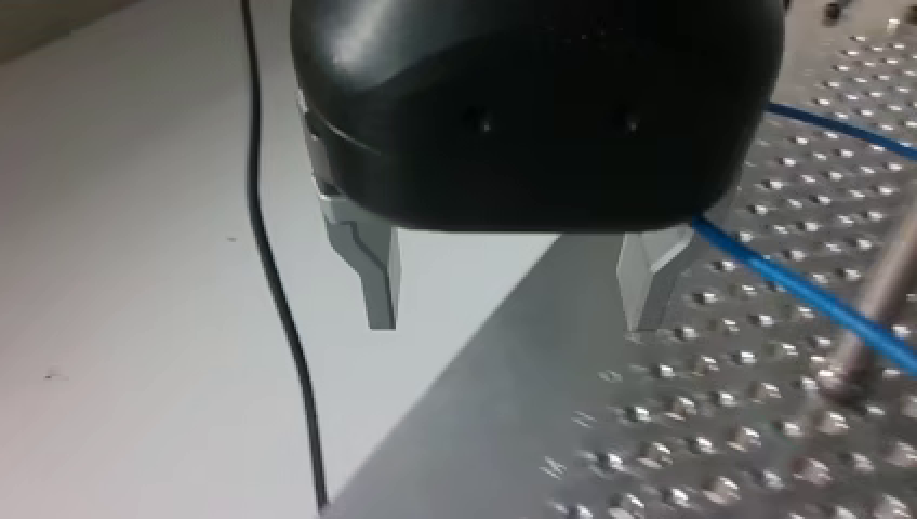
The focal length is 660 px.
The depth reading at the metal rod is 20.8 centimeters.
